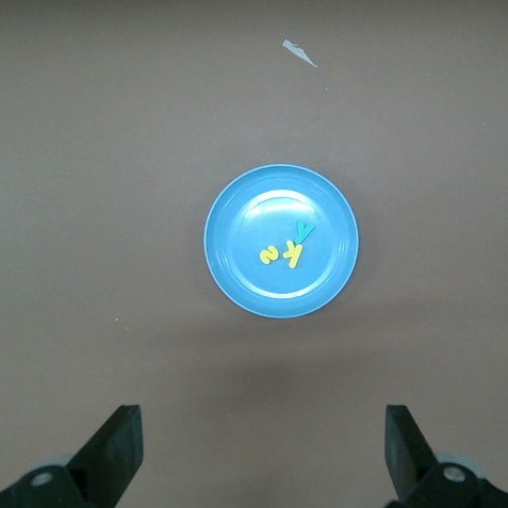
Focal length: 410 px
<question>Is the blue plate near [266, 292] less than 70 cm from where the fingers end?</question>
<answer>Yes.</answer>
